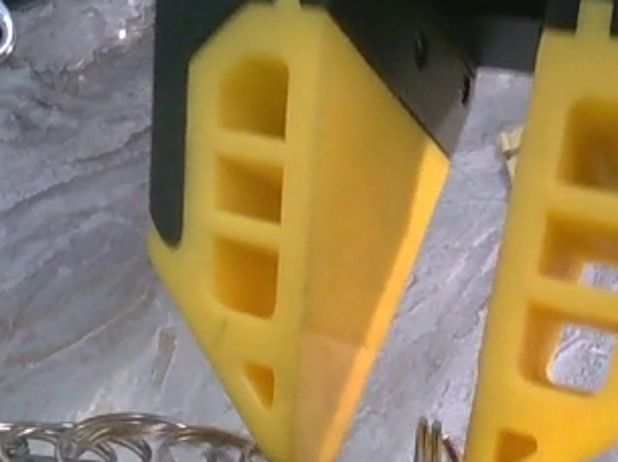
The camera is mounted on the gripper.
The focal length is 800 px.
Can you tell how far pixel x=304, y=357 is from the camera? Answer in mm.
105 millimeters, roughly.

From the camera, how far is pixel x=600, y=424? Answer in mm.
It's roughly 86 millimeters from the lens.

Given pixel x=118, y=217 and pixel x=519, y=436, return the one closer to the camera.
Pixel x=519, y=436 sits closer.

